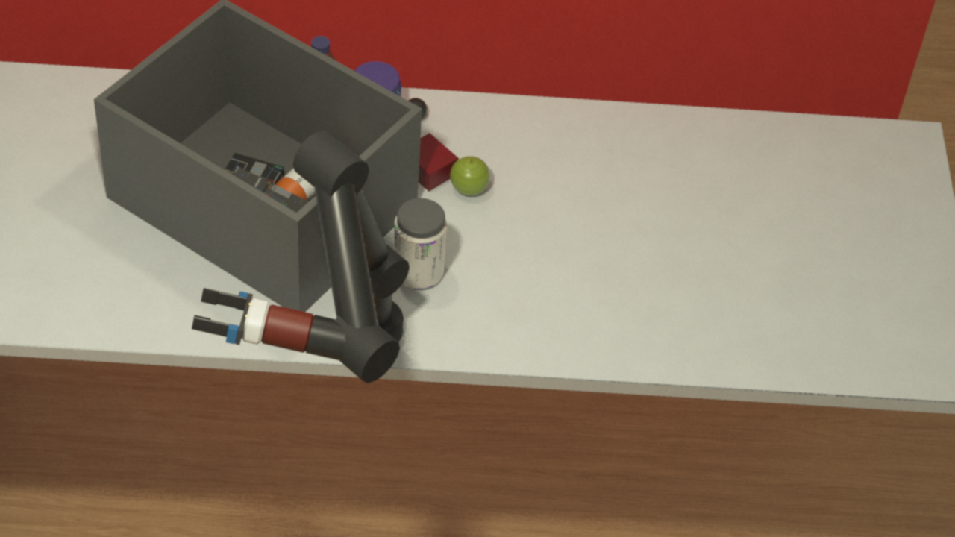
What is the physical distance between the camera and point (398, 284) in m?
2.795

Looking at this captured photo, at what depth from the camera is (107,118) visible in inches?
114.12

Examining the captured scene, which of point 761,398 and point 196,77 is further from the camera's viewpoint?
point 196,77

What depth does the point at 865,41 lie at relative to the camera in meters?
3.494

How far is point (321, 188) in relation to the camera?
2.520 m

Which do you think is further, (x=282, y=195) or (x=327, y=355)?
(x=282, y=195)

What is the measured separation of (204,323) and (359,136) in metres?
0.661

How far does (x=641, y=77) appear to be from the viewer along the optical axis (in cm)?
358.1

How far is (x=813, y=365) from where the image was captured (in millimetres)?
2914

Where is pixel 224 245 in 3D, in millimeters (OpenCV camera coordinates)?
(-389, -35, 2920)

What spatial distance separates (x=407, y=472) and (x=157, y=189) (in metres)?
0.958

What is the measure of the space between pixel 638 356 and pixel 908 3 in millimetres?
961

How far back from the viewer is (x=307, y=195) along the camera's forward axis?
3033 millimetres

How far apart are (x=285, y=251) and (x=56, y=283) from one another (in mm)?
384

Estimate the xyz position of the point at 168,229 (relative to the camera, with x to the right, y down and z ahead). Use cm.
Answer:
(-48.8, -6.2, 299.6)

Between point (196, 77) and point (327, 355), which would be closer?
point (327, 355)

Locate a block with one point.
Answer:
(434, 162)

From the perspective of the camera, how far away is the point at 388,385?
3.795 m
